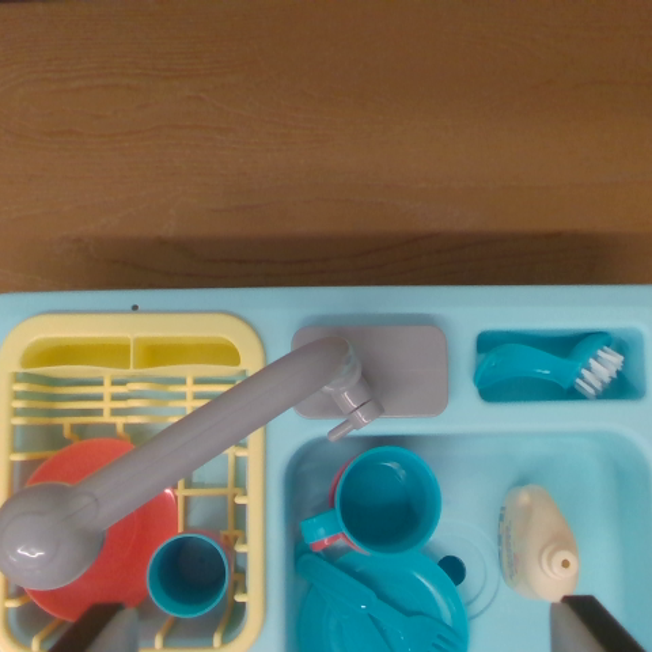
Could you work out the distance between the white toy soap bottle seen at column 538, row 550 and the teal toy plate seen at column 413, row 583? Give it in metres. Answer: About 0.10 m.
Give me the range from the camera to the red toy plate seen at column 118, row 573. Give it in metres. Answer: About 0.47 m.
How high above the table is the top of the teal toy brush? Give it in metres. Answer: About 0.10 m.
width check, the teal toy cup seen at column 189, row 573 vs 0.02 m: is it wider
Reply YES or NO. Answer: YES.
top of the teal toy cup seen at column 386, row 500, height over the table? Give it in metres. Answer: About 0.11 m.
